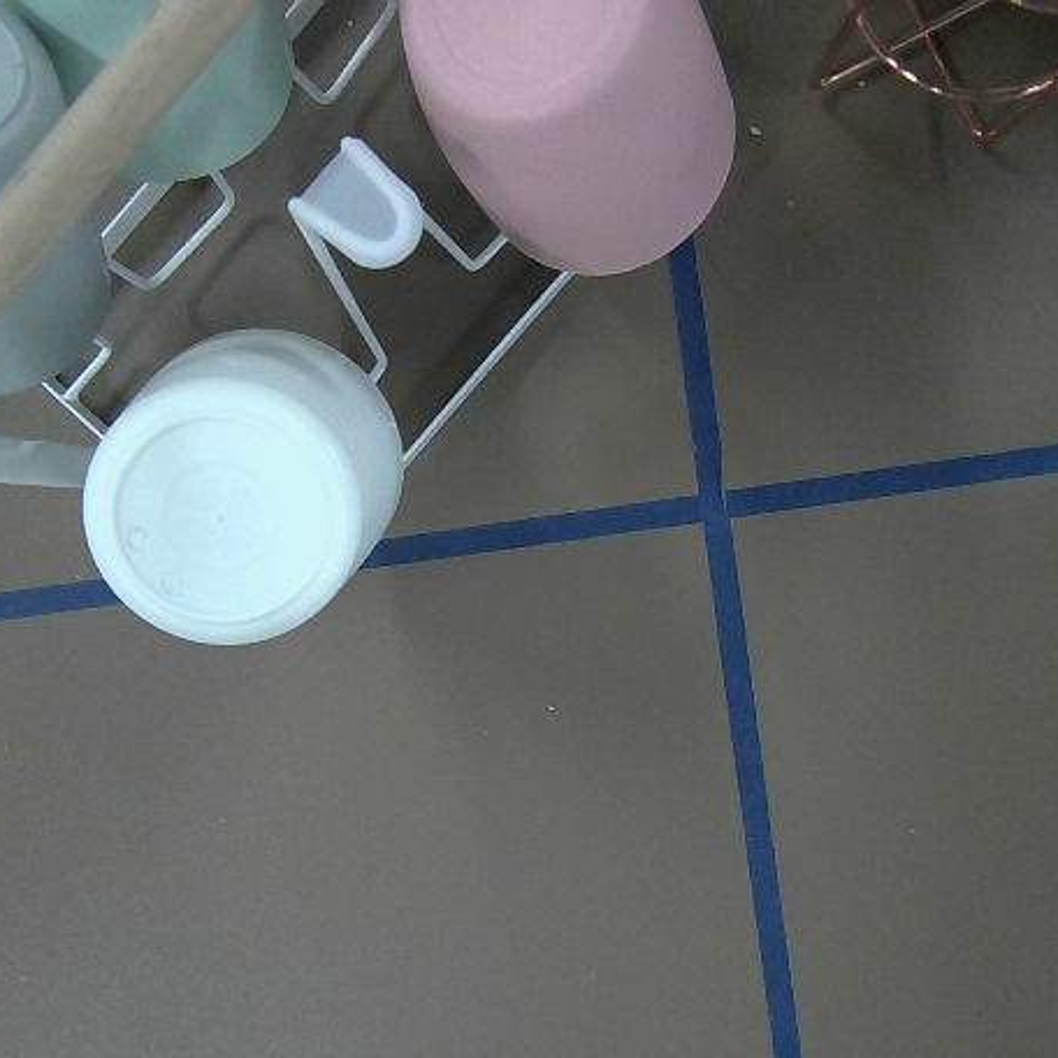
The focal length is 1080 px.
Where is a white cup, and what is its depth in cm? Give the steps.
Position in the image: (242, 518)
Opposite edges: (135, 398), (349, 576)
Size in the image = √((349 - 135)² + (576 - 398)²) = 278 px
Physical size ≈ 5.7 cm
Distance from the camera = focal length × physical size / size in the image = 1080 × 5.7 / 278 = 22.1 cm
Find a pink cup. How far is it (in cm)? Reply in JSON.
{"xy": [569, 119], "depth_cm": 22.5}
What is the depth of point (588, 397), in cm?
37.9
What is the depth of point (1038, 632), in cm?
37.9
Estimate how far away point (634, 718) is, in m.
0.39
